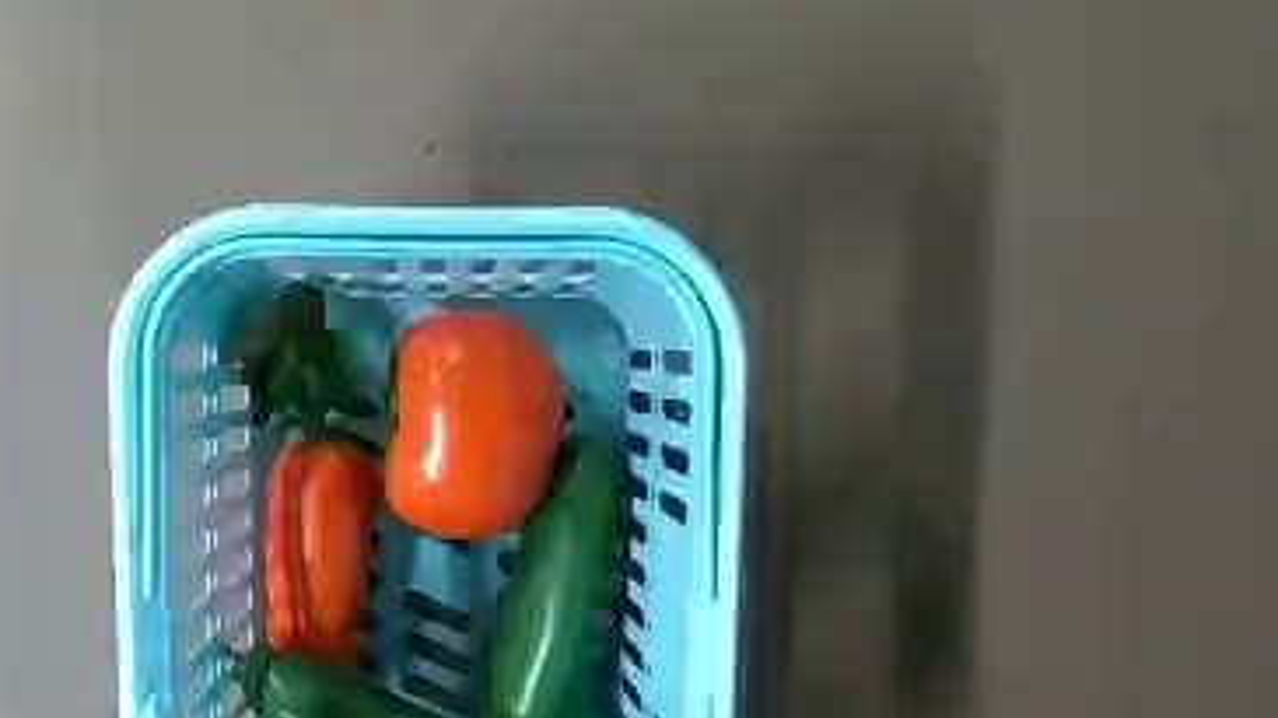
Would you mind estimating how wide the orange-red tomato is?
approximately 0.066 meters
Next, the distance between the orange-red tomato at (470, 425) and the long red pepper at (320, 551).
approximately 0.086 meters
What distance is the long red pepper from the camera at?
approximately 0.541 meters
